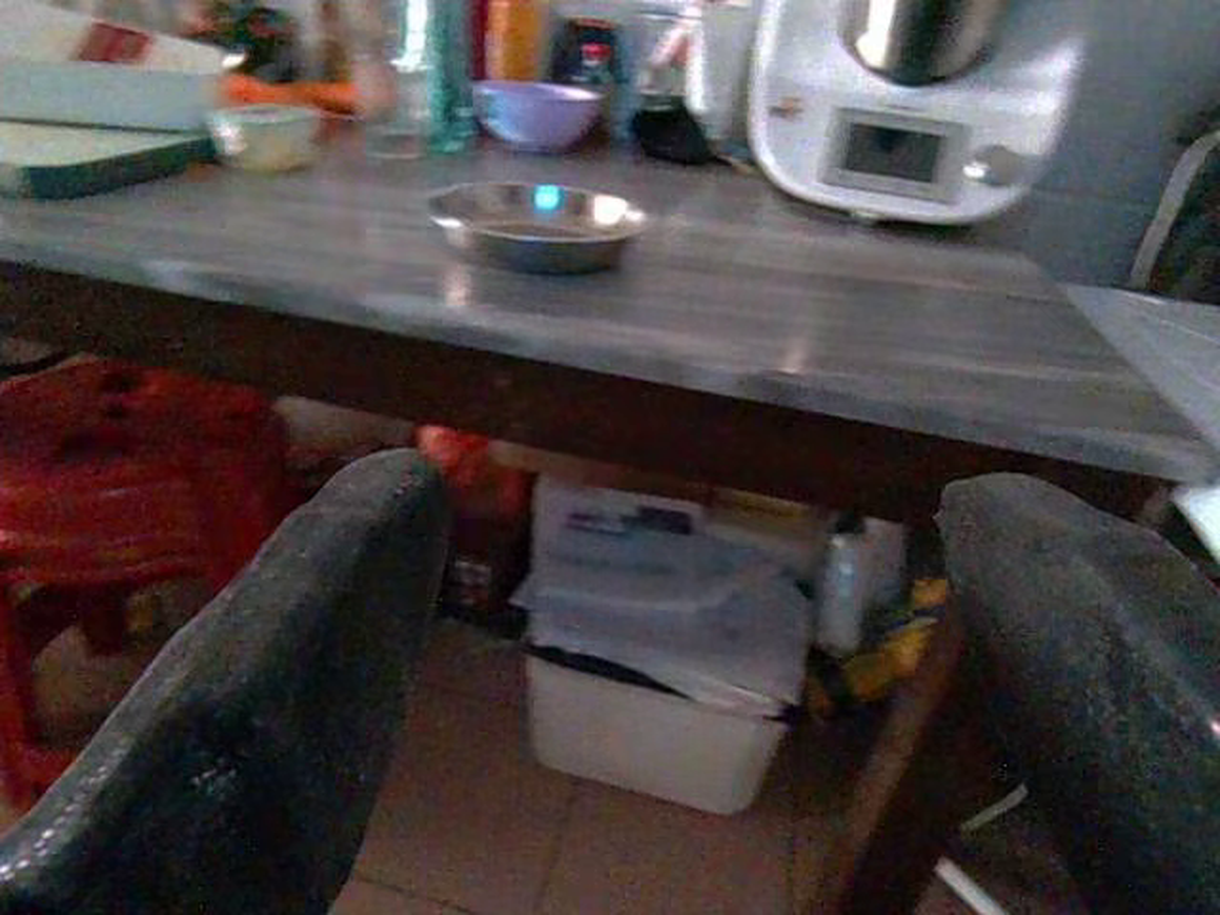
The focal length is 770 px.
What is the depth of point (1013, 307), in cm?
55.1
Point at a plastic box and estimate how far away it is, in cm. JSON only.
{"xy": [633, 738], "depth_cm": 93.9}
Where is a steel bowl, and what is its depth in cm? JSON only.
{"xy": [502, 218], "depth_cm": 57.5}
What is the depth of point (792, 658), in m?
0.873
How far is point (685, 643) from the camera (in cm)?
88.2
